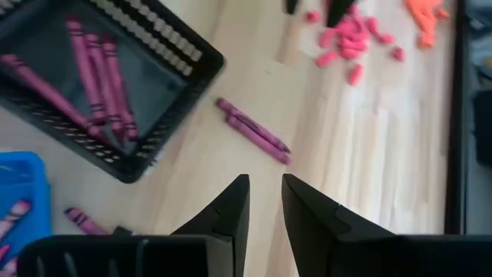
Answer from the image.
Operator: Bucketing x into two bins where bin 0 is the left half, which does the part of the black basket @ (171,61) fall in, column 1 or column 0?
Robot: column 0
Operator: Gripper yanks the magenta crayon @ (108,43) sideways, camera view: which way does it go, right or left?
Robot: right
